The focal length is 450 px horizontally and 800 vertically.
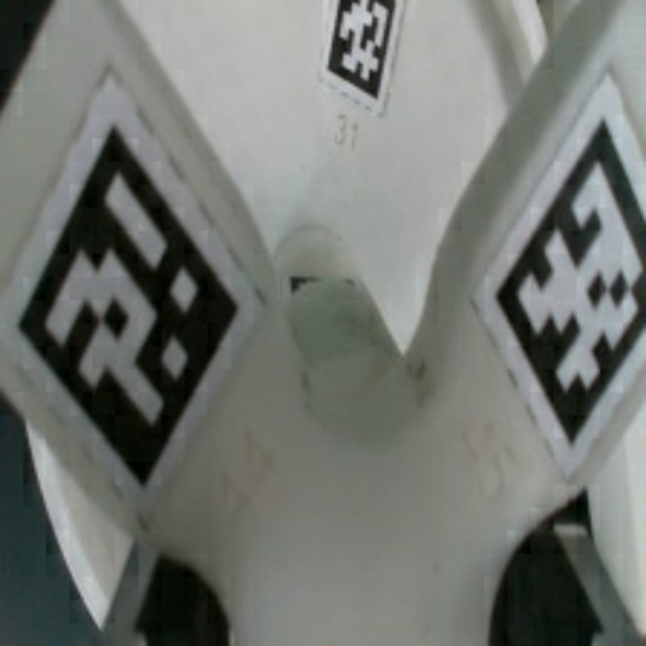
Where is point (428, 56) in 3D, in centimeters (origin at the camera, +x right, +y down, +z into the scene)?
(3.7, -5.4, 16.7)

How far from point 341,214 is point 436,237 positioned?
0.038 metres

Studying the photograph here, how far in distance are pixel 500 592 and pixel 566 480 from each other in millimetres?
15

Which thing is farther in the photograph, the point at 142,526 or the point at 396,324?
the point at 396,324

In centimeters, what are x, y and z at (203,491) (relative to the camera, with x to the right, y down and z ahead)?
(-1.8, 1.4, 6.5)

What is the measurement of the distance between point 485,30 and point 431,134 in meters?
0.027

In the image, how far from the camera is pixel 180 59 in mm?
157

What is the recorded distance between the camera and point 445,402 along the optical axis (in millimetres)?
66

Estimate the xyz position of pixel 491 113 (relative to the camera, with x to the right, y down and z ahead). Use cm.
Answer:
(6.2, -4.3, 17.2)

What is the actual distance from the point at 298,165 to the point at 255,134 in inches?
0.66

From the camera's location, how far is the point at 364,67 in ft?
0.543

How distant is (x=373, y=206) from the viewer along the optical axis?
0.568ft

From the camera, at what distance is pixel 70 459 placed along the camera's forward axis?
2.41 inches

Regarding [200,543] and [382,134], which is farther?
[382,134]

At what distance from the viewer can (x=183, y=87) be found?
0.159 m

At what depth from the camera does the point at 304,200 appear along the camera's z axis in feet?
0.557

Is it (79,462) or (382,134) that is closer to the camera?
(79,462)

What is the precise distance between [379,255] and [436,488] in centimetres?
11.0

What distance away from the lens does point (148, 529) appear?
0.214ft

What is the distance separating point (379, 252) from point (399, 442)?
111mm

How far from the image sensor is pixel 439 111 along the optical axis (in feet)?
0.561
